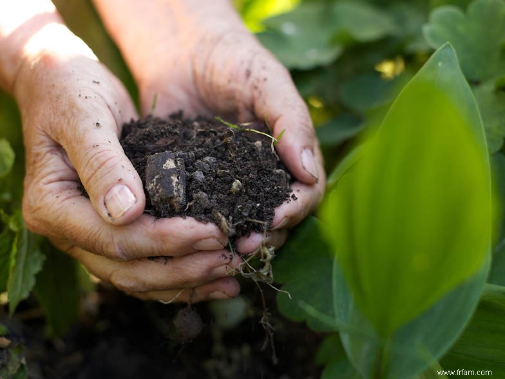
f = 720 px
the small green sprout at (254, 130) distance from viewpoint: 40.1 centimetres
